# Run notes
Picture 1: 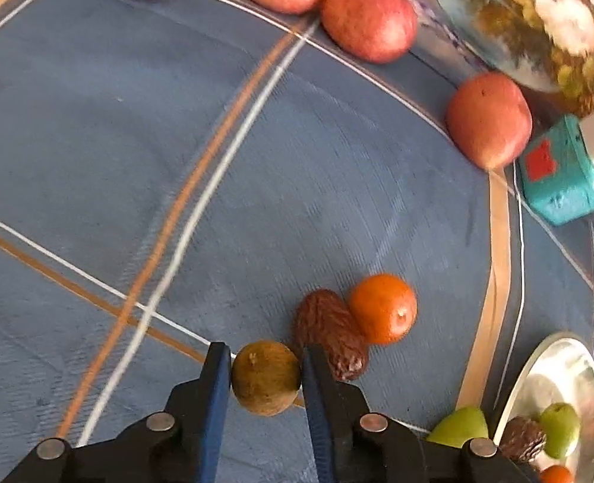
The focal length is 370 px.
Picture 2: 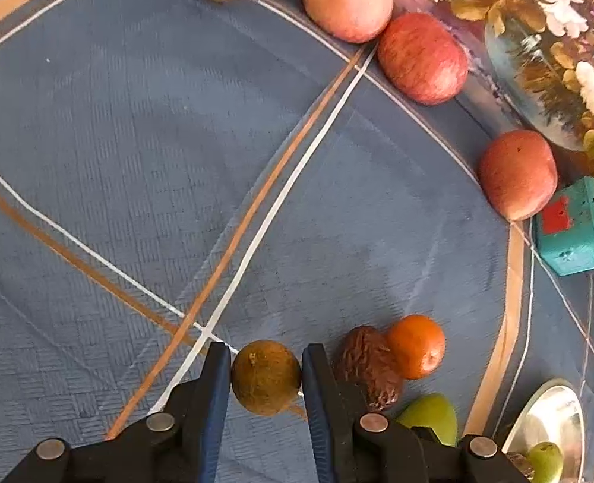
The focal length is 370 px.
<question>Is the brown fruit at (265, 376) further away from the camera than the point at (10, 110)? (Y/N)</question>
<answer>N.</answer>
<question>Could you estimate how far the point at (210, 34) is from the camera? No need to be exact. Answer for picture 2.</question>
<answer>0.20 meters.</answer>
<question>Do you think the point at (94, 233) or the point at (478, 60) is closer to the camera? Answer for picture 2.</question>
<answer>The point at (94, 233).</answer>
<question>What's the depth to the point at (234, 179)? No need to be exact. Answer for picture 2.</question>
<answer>0.18 meters.</answer>
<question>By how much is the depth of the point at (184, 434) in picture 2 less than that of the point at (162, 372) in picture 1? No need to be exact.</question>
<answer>0.07 meters.</answer>
